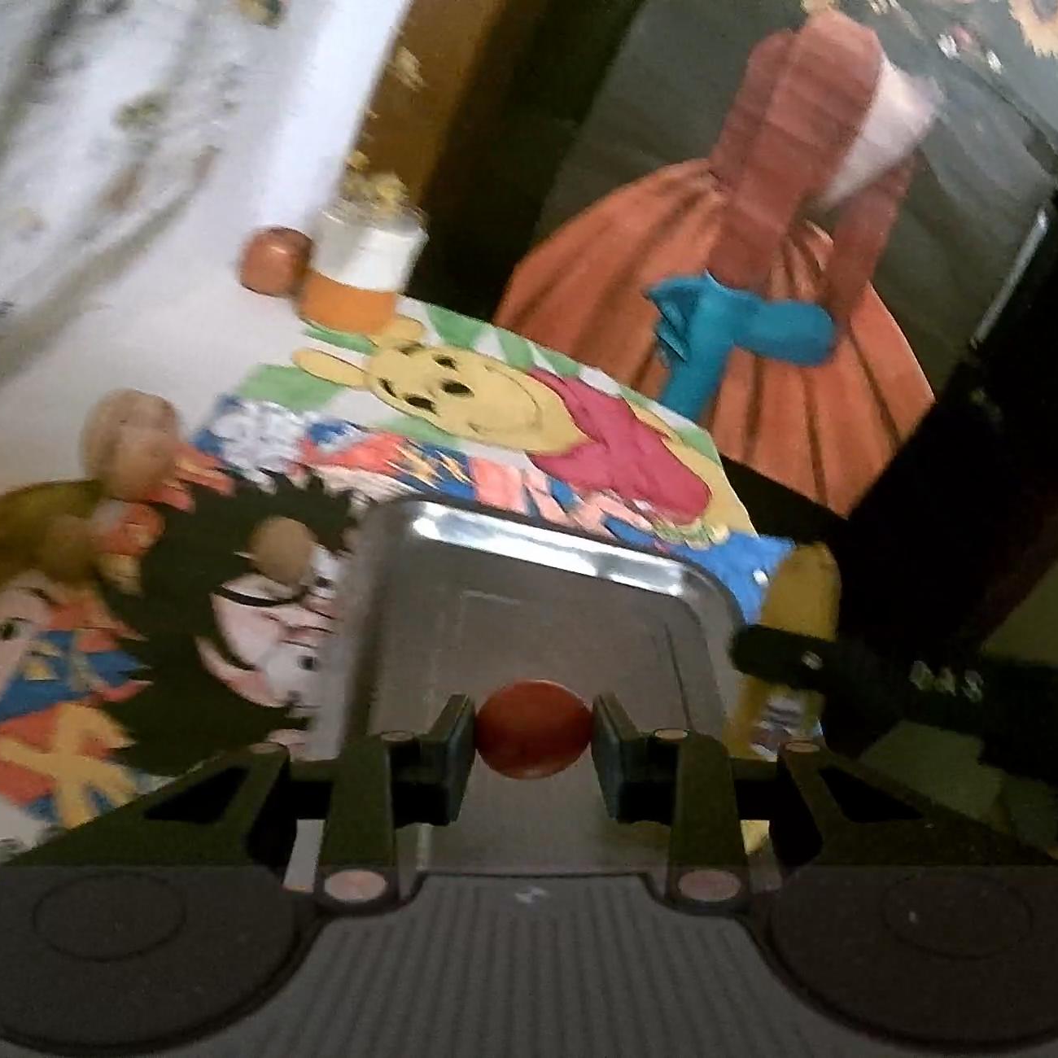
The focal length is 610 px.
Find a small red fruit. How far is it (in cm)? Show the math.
Pixel: (535, 727)
Endpoints: (534, 680), (534, 779)
Apparent size = 779 - 680 = 99 px
Actual size: about 2.5 cm
Depth = focal length * actual size / apparent size = 610 * 2.5 / 99 = 15.4 cm
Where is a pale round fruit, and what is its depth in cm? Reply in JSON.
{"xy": [133, 444], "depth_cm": 21.4}
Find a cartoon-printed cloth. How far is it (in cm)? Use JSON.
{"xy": [446, 383], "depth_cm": 44.4}
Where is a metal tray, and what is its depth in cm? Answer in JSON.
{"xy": [552, 562], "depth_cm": 32.1}
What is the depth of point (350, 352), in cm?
42.7
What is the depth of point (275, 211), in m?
0.461
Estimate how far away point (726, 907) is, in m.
0.055
